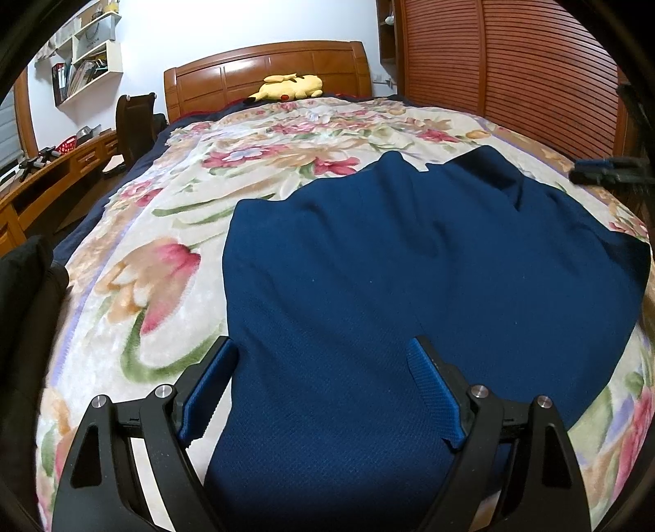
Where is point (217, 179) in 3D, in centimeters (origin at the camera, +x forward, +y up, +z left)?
(38.5, 16.4, 17.5)

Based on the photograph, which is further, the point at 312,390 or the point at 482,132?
the point at 482,132

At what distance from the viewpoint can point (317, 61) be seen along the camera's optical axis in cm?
119.4

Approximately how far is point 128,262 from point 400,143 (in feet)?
1.803

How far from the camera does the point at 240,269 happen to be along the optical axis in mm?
170

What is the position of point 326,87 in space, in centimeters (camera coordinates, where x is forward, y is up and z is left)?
(130.9, 121.7, -4.4)

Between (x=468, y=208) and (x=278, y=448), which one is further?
(x=468, y=208)

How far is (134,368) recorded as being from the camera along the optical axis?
13.8 cm

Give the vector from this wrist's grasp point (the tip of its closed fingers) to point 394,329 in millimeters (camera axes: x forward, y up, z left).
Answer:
(3, 5, -42)

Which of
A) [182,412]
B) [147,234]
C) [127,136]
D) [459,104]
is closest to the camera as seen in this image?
[182,412]

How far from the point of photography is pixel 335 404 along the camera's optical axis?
0.326 ft

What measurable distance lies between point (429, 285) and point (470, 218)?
0.101 m

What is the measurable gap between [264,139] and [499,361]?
2.304ft

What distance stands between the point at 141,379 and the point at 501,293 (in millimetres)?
257

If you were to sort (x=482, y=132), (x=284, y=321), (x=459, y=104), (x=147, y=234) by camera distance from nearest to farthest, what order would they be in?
(x=284, y=321) < (x=147, y=234) < (x=482, y=132) < (x=459, y=104)

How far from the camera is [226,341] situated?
105 millimetres

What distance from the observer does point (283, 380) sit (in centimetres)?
10.7

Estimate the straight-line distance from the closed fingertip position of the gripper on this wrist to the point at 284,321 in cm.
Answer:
2.1

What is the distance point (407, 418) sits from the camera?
0.092m

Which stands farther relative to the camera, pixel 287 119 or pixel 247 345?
pixel 287 119

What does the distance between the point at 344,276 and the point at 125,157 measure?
113.1 centimetres

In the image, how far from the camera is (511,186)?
0.225 m

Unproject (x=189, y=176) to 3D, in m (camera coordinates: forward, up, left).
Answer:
(0.418, 0.192, 0.253)

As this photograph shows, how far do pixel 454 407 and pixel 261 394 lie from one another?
79 mm

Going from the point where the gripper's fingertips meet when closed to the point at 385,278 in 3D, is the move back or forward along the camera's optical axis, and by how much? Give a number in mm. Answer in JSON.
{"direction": "forward", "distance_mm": 34}

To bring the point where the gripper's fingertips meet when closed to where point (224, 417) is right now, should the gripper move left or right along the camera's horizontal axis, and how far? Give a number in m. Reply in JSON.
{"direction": "left", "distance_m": 0.052}

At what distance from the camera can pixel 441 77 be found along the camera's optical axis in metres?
0.848
